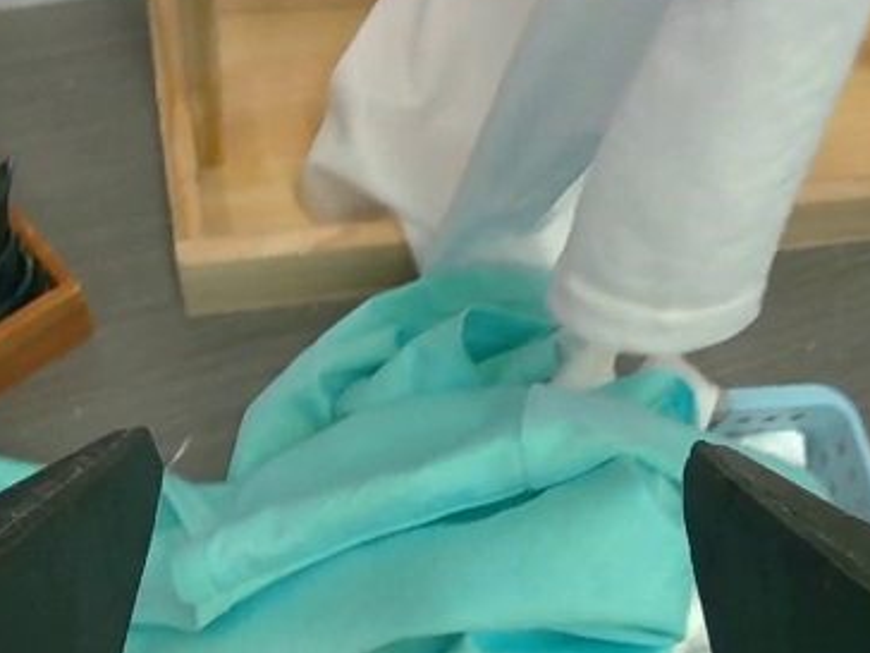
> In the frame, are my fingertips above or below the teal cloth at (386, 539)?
above
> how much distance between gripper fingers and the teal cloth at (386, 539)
193 mm
